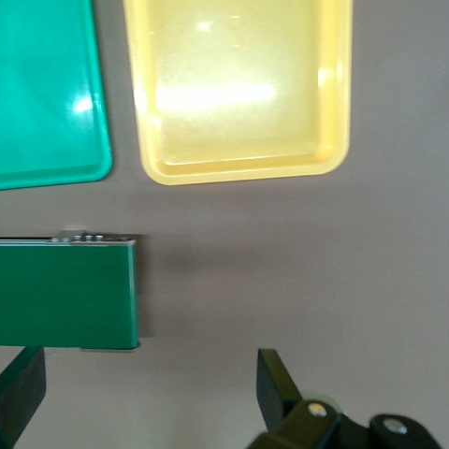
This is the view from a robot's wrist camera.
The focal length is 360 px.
**Question:** What's the image-vertical offset of the yellow tray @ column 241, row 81 from the gripper's line in the wrist camera? No need to be exact. Tell me briefly.
**Answer:** Just 21 centimeters up.

**Question:** Tell me whether the jaws would still fall short of the yellow tray once pushed 63 centimeters along their axis.
**Answer:** No.

**Question:** For alignment with the yellow tray, is a left correction of the hand required?
**Answer:** No.

